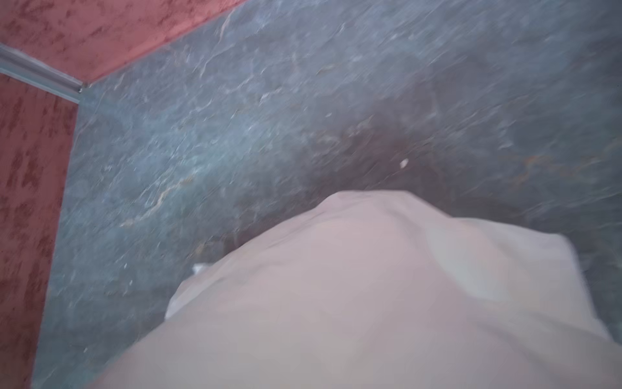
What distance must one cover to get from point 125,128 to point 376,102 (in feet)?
1.510

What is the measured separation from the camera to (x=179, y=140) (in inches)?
13.80

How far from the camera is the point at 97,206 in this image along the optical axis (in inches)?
16.11

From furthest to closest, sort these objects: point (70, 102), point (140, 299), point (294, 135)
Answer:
point (70, 102), point (140, 299), point (294, 135)

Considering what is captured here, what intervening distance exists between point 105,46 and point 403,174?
0.610 metres

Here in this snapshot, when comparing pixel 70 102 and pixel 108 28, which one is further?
pixel 70 102

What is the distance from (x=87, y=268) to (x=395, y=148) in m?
0.539

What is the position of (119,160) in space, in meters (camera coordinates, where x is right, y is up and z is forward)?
(-0.350, 0.052, 0.406)

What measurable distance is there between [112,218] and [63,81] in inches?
15.27

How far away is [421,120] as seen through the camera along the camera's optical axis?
0.713ft

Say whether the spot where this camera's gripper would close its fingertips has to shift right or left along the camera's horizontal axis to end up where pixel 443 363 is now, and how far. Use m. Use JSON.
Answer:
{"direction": "right", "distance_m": 0.050}

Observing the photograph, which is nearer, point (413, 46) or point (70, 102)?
point (413, 46)

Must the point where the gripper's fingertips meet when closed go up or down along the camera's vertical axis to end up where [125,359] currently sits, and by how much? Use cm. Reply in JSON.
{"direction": "down", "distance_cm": 4.1}

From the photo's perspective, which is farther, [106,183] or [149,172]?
[106,183]

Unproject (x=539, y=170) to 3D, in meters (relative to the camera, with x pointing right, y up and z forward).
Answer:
(0.188, 0.015, 0.177)

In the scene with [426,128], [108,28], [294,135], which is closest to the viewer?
[426,128]

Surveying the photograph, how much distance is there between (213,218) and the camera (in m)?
0.298

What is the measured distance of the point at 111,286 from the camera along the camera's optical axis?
1.170 feet

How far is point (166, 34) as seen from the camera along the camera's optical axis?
41.5 cm

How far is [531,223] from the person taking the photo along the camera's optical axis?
0.173m

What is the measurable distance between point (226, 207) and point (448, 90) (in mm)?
283

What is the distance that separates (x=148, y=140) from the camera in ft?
1.256

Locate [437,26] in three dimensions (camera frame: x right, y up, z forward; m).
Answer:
(0.136, 0.159, 0.226)

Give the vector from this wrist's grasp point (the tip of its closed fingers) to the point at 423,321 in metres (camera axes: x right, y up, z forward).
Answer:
(0.047, 0.001, -0.005)

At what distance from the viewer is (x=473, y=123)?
20.0 centimetres

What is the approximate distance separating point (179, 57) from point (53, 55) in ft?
1.049

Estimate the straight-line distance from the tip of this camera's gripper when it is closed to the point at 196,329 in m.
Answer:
0.047
